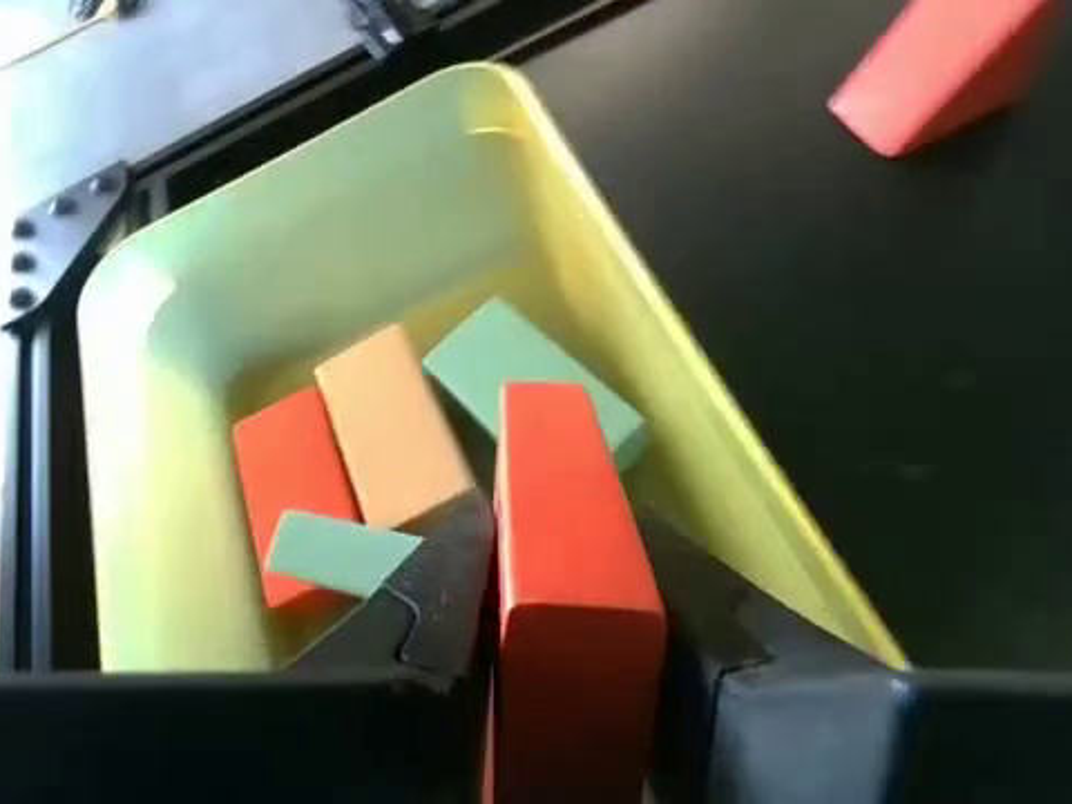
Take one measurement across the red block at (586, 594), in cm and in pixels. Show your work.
True size ~ 1.4 cm
Opposite edges: (500, 593), (656, 595)
Apparent size = sqrt((656 - 500)**2 + (595 - 593)**2) = 156 px
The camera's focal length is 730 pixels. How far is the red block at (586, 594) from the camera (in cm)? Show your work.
Depth = focal length * true size / apparent size = 730 * 1.4 / 156 = 6.6 cm
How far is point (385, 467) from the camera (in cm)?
19.6
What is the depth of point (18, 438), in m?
0.258
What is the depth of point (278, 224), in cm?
20.5
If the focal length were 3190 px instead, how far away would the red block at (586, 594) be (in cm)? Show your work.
Depth = focal length * true size / apparent size = 3190 * 1.4 / 156 = 28.6 cm
